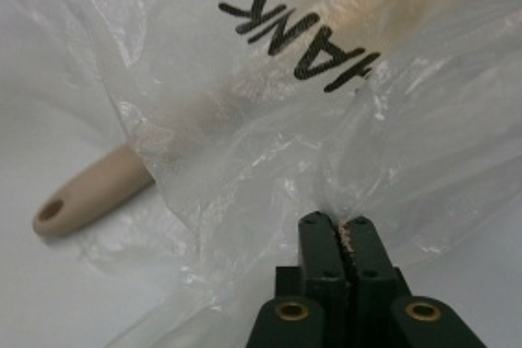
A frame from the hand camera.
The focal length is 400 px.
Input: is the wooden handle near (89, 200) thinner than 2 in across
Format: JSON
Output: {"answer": true}
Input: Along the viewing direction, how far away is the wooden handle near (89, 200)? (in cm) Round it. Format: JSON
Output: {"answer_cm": 18}
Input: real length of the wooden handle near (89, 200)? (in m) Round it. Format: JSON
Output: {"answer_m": 0.05}
